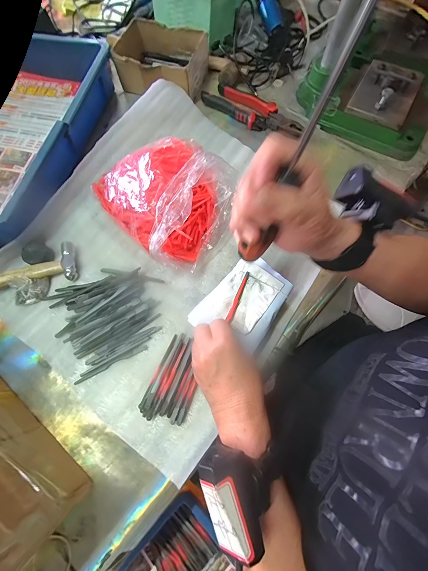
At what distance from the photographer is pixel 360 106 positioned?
1.480 feet

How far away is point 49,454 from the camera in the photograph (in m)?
0.293

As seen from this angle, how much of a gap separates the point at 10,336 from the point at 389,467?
461 millimetres

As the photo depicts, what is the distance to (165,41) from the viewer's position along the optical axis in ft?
1.728

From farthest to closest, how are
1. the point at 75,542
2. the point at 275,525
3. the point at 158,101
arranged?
the point at 158,101 > the point at 75,542 > the point at 275,525

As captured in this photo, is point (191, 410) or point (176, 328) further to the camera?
point (176, 328)

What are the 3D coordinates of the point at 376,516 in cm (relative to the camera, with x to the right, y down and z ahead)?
(10.0, 14.2, 15.4)

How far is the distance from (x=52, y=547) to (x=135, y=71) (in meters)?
0.741

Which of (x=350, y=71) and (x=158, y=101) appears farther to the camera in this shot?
(x=350, y=71)

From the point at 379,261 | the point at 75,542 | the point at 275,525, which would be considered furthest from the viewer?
the point at 75,542

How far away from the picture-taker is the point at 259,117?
0.470 meters

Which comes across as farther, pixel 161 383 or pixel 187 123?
pixel 187 123

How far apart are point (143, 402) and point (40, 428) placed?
0.132m

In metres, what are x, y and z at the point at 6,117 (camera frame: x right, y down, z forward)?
(-0.423, -0.342, 0.511)

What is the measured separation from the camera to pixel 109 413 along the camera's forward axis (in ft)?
1.074

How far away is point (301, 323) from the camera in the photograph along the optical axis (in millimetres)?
373

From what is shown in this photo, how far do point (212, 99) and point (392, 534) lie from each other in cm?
63.2

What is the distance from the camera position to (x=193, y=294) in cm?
37.4

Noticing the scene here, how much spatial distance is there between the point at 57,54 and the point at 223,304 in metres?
0.602

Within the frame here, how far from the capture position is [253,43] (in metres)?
0.571

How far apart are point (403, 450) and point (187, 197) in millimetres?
308

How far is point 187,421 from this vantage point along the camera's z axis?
0.321 m

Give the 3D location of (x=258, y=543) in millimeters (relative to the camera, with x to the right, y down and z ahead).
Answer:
(32, 185, 179)
